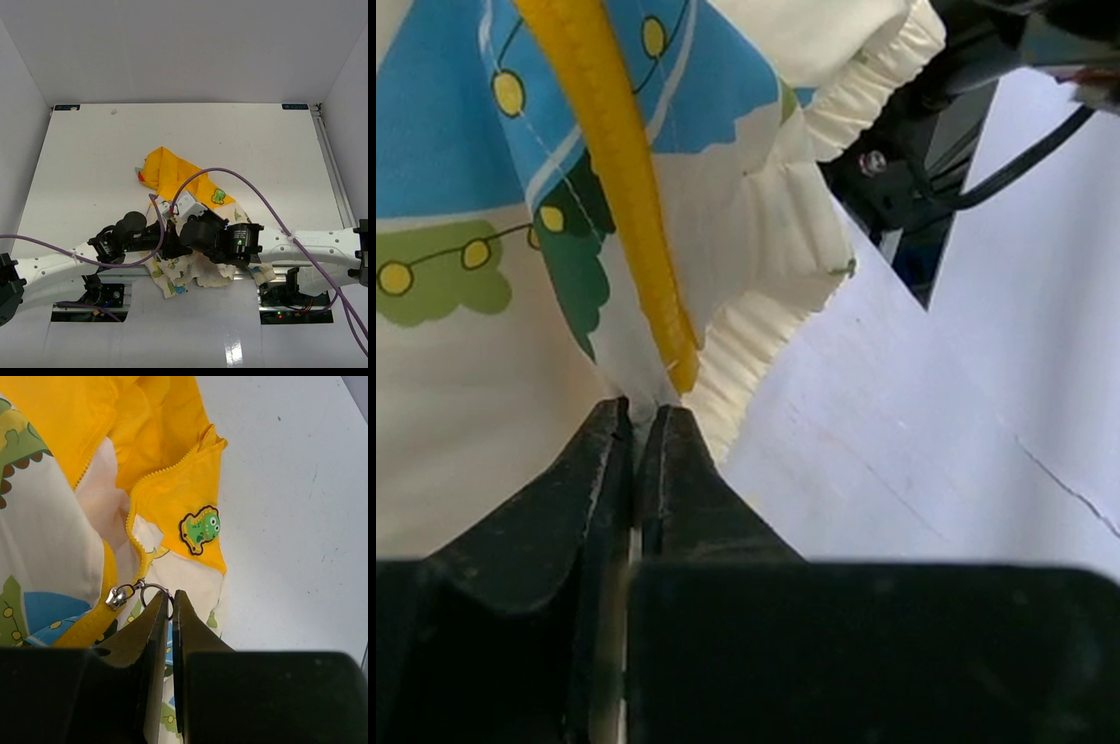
**Question:** What's the distance between the yellow zipper strip @ x=570, y=52 and the surface at x=720, y=48? Roughly is fine. Spell it out.
**Answer:** four centimetres

**Question:** How far away does the surface at x=439, y=179 sit from the point where this was shot? Roughly is fine. Spell it out.
**Answer:** fourteen centimetres

**Question:** How far apart are the surface at x=665, y=67 and the surface at x=1092, y=196 in real space, point to point? Roughly is fine. Spell it out.
**Answer:** fifty-one centimetres

**Question:** Would the yellow zipper strip @ x=570, y=52 be more than 30 centimetres from the camera in this shot?
**Answer:** no

**Question:** In terms of distance to the camera, which is greater: the surface at x=665, y=67 or the surface at x=1101, y=175?
**Answer:** the surface at x=1101, y=175

**Question:** Need depth of the surface at x=720, y=48 from the camera. Roughly is fine. Spell it out.
**Answer:** fifteen centimetres

